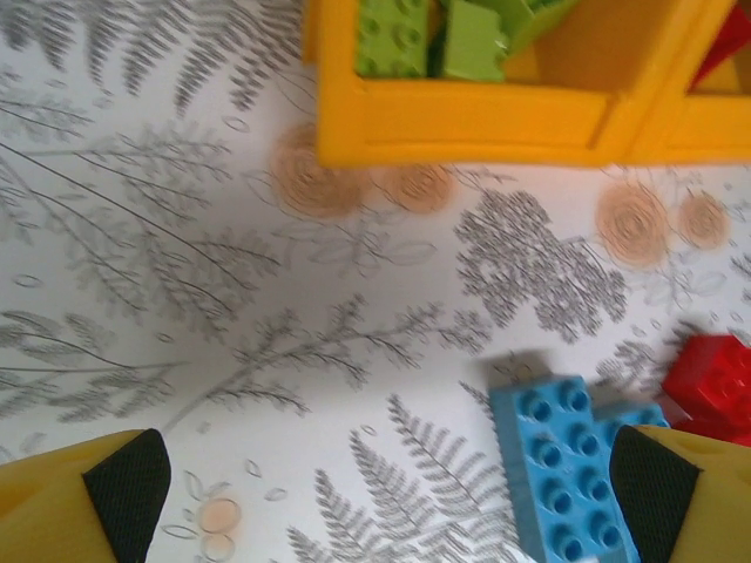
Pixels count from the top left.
In the camera's view, would moving the gripper a little to the left bring it sideways nearer to the blue brick @ 556,469?
No.
Answer true or false: in the wrist camera view, the gripper is to the right of the light blue lego @ 611,416.
False.
Is the blue brick @ 556,469 closer to the image's left edge than to its right edge?
No.
If a scanner read this picture from top to bottom, which of the blue brick @ 556,469 or the small lime green lego @ 475,49 would get scanned first?
The small lime green lego.
